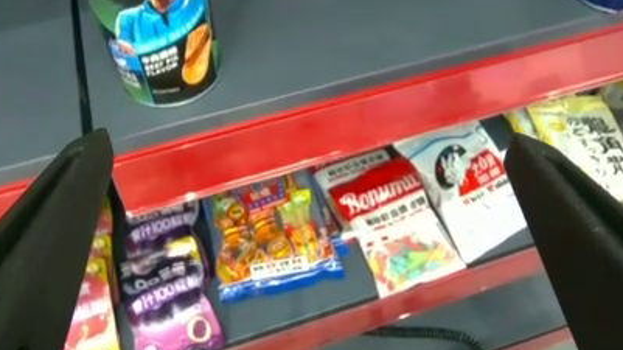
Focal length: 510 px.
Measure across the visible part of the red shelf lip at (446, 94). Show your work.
True size: about 3.8 cm
Edges: (439, 68), (454, 124)
Size in the image = sqrt((454 - 439)^2 + (124 - 68)^2) = 58 px
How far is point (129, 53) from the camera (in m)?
0.276
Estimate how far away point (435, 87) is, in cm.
31.8
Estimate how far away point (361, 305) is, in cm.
65.1
